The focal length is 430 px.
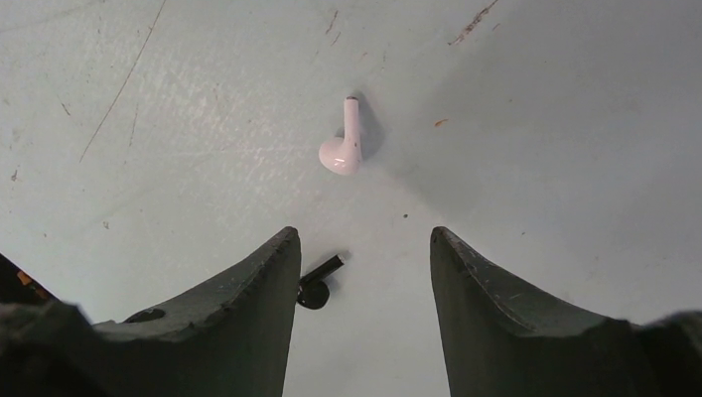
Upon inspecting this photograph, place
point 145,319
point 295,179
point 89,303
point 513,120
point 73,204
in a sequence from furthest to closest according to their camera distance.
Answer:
point 89,303 → point 73,204 → point 295,179 → point 513,120 → point 145,319

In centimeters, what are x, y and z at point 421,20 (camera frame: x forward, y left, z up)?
(16.1, -2.7, 6.9)

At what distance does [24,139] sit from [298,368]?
0.191 metres

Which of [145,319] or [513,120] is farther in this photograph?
[513,120]

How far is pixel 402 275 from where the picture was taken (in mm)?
202

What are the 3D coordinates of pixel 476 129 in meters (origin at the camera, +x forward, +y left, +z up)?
(0.171, -0.051, 0.028)

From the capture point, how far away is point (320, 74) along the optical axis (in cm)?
17.8

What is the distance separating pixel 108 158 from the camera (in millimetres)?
219

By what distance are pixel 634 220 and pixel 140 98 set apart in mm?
224

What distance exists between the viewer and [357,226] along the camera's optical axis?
199 millimetres

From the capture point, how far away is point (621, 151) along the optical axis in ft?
0.526

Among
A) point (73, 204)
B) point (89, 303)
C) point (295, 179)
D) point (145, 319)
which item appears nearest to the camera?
point (145, 319)

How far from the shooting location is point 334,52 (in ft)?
0.569

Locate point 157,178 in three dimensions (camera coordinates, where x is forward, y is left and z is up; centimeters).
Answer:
(21.7, 9.7, 1.0)

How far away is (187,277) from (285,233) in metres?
0.121

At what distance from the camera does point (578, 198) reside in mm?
170

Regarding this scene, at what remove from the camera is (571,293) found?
18.5 cm

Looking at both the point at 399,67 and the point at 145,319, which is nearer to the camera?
the point at 145,319

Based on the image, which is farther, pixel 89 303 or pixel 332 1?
pixel 89 303

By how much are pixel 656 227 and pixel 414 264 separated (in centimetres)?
10.0

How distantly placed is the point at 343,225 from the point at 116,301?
15.1cm

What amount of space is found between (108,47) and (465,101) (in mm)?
163

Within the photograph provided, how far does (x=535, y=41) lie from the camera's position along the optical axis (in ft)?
0.506
